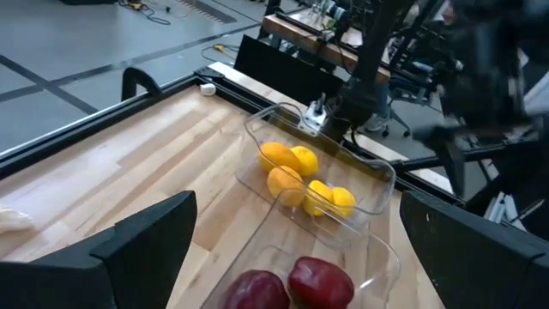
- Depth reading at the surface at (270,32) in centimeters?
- Approximately 159.1 centimetres
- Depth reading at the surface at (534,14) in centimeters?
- Approximately 28.4 centimetres
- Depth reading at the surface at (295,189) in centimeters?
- Approximately 46.0 centimetres
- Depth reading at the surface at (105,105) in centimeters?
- Approximately 186.2 centimetres
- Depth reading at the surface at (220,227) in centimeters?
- Approximately 41.2 centimetres
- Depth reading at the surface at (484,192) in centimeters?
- Approximately 60.4 centimetres
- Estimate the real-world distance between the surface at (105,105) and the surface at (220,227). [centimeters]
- Approximately 185.7 centimetres
